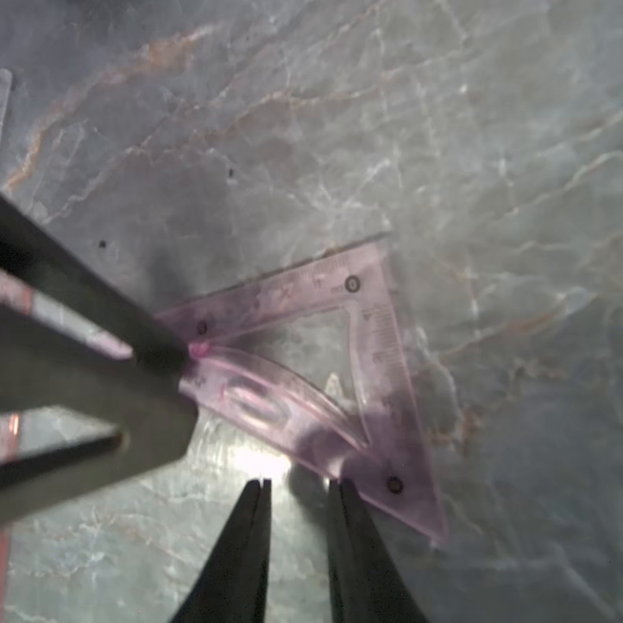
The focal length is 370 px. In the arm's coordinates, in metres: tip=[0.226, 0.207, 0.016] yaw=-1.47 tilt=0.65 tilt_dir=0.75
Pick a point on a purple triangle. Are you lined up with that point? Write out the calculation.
Purple triangle: pixel (280, 408)
Spot straight below the gripper: (308, 491)
Gap right in the image ≈ -0.009 m
Gap up in the image ≈ 0.021 m
Image right, in the arm's axes = (cos(yaw), sin(yaw)) = (cos(-1.47), sin(-1.47)) = (0.101, -0.995)
Image up, in the arm's axes = (-sin(yaw), cos(yaw)) = (0.995, 0.101)
Move = gap right × image right + gap up × image up = -0.009 × (0.101, -0.995) + 0.021 × (0.995, 0.101) = (0.020, 0.011) m
Target = tip + move = (0.226, 0.207) + (0.020, 0.011) = (0.246, 0.218) m
Distance to move = √(0.020² + 0.011²) = 0.023 m
Lined up (within 0.02 m)? 0.023 ≥ 0.02, so no
